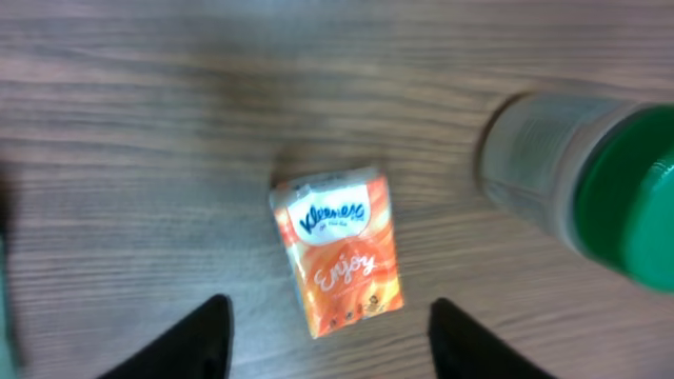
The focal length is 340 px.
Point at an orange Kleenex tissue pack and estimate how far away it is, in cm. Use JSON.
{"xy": [340, 250], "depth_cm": 15.4}
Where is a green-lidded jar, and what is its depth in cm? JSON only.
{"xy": [591, 190], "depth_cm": 12.2}
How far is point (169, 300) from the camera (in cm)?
17.3
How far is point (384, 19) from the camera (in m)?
0.15
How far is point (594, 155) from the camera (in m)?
0.12
